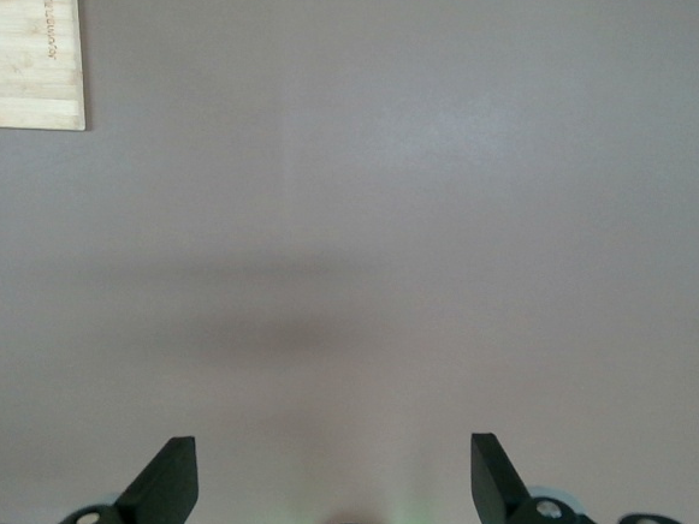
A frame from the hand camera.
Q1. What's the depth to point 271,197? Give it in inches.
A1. 25.1 in

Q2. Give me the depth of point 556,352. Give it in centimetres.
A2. 65.5 cm

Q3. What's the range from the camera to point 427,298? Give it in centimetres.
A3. 65.1 cm

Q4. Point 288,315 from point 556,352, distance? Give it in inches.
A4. 15.3 in

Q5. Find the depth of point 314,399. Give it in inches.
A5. 27.0 in

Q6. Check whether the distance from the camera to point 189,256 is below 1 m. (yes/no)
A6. yes

